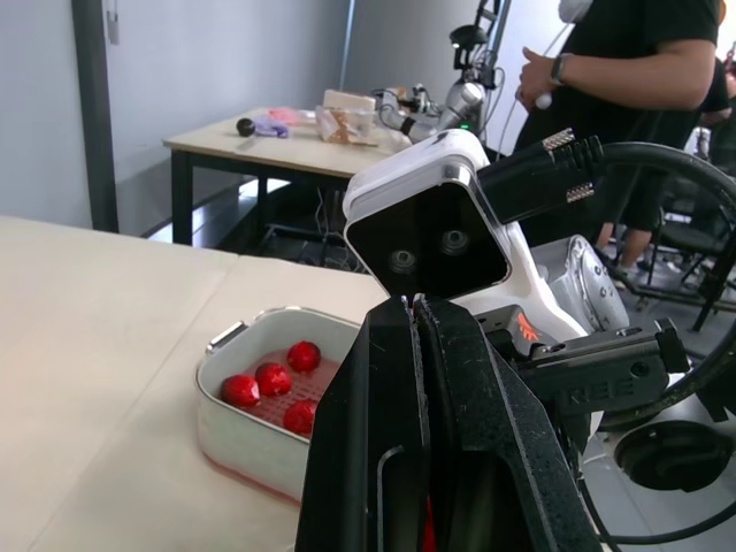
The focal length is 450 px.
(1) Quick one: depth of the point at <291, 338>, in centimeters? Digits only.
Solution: 43
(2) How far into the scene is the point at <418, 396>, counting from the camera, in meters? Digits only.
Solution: 0.06
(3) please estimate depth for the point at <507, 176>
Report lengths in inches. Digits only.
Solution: 5
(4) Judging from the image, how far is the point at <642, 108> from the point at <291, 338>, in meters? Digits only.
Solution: 0.85
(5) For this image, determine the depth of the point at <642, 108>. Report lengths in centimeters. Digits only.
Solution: 89
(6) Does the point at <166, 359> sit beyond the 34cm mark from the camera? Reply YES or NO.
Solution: YES.
